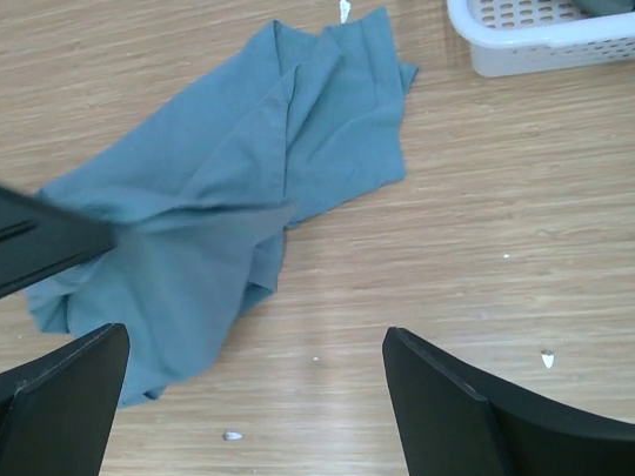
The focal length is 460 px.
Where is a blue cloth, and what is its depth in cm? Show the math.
Pixel: (283, 134)
Edges: (51, 332), (415, 67)
Apparent span = √((415 − 51)² + (332 − 67)²) = 450 px
Real span ≈ 41.8 cm
Distance = focal length × real span ÷ apparent span = 460 × 41.8 ÷ 450 = 42.7 cm
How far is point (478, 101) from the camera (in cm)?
41.6
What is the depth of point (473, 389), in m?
0.092
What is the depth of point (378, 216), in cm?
42.0
